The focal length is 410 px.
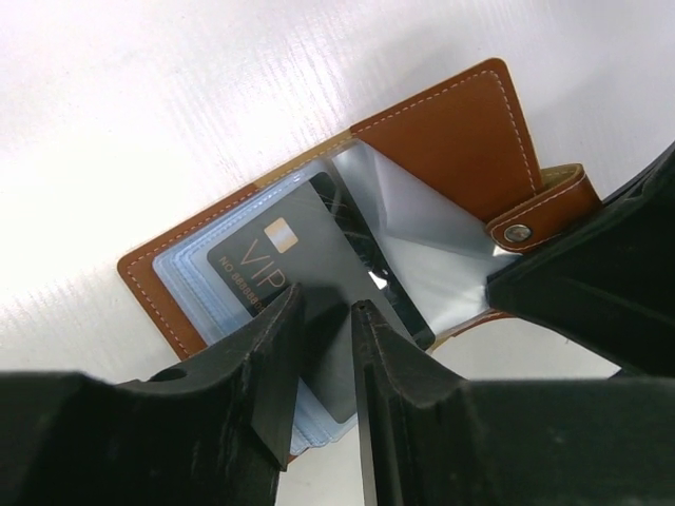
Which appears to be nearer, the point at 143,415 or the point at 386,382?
the point at 143,415

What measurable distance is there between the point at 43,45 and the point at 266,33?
0.074 meters

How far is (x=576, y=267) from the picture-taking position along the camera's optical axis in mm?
137

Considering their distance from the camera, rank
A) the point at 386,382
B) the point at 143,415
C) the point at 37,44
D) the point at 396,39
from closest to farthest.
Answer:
the point at 143,415
the point at 386,382
the point at 37,44
the point at 396,39

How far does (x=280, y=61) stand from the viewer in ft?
0.511

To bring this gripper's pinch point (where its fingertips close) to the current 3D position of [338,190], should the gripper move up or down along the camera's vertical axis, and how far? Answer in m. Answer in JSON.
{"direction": "up", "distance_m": 0.044}

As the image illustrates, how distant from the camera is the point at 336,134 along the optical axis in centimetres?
16.3

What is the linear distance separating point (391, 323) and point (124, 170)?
0.374 feet

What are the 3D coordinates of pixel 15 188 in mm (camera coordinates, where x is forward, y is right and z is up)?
(136, -108, 23)

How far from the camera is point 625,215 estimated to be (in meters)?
0.116

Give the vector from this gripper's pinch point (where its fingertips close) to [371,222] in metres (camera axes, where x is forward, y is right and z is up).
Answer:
(0.006, 0.018, 0.032)

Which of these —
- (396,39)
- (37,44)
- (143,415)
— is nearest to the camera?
(143,415)

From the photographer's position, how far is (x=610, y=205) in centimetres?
13.0

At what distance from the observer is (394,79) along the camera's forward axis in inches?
6.67

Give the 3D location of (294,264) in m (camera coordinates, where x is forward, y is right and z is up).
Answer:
(0.151, -0.017, -0.002)

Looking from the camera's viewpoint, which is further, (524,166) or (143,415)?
(524,166)

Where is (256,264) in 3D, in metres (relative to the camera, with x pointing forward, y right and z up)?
(0.147, -0.030, -0.002)

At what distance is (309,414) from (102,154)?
12.0 cm

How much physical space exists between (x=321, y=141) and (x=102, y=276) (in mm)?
95

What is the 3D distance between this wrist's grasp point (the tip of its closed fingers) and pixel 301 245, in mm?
25

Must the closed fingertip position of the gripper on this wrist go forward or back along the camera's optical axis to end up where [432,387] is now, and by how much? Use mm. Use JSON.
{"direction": "back", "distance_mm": 77}

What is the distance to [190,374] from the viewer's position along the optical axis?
0.259ft

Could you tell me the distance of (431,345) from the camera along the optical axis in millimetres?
176

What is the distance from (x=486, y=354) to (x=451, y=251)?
0.069 metres

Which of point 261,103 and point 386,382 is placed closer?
point 386,382

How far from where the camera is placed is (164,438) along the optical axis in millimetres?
48

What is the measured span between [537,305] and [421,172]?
0.218 ft
